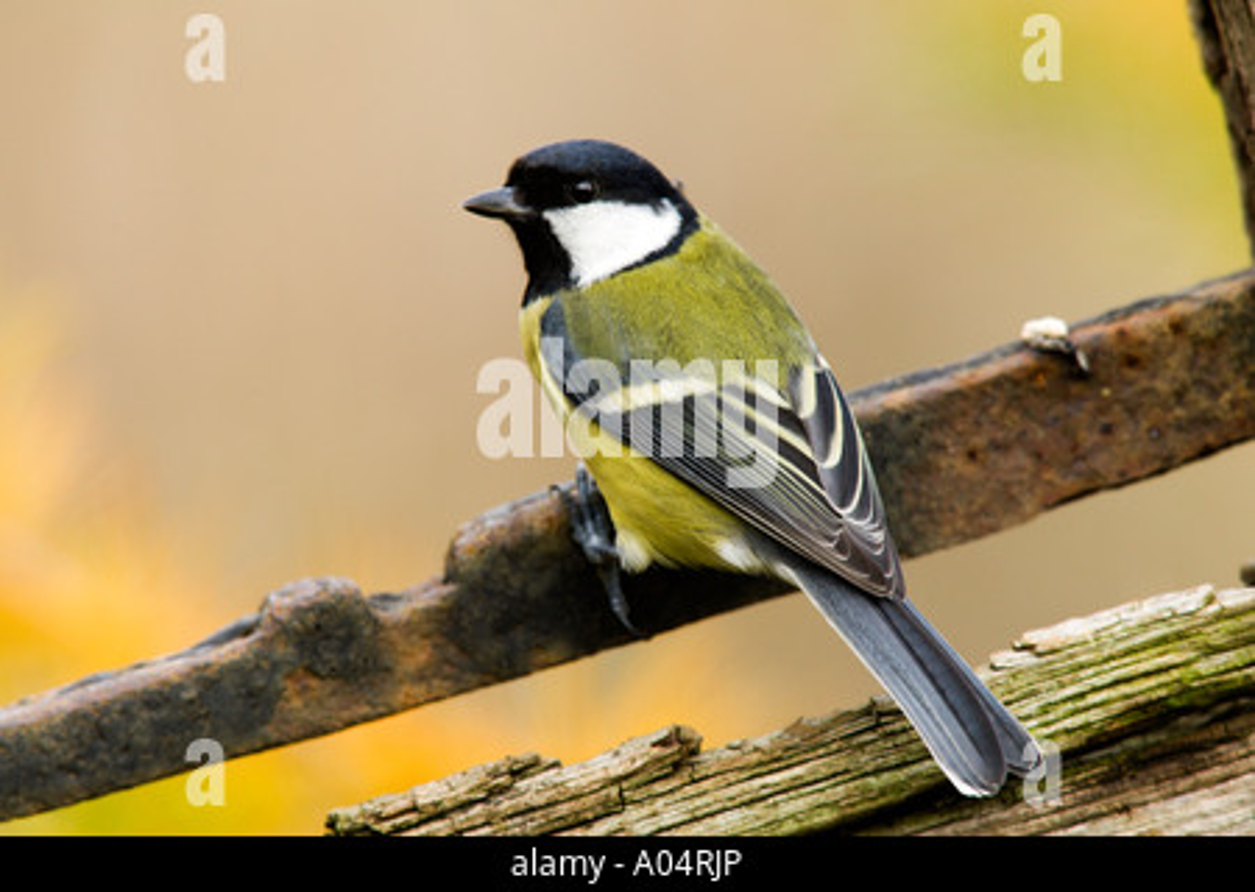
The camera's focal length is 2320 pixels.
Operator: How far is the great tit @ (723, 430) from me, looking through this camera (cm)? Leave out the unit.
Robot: 35.8
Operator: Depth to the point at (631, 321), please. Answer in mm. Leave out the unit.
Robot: 377
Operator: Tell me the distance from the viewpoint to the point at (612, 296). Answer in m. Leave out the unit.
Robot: 0.385
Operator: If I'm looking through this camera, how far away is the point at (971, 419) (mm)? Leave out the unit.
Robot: 300
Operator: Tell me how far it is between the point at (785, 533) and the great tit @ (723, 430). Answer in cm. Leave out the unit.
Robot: 2.5
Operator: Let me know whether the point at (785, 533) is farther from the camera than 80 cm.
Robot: No.
